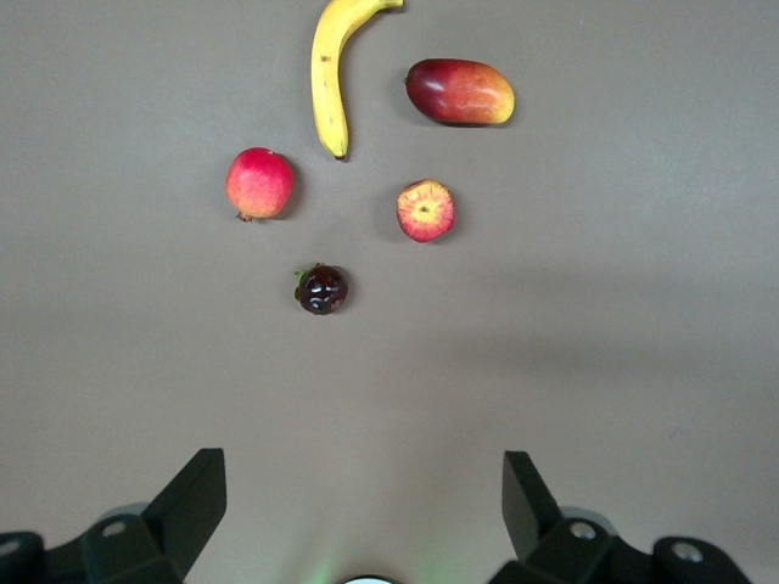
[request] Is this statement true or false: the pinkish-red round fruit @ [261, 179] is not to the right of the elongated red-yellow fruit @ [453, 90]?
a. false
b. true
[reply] b
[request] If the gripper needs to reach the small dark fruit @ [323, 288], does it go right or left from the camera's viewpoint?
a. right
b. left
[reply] b
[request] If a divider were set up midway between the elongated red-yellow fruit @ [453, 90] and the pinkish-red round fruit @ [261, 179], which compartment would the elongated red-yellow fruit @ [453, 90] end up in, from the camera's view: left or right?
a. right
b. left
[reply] a
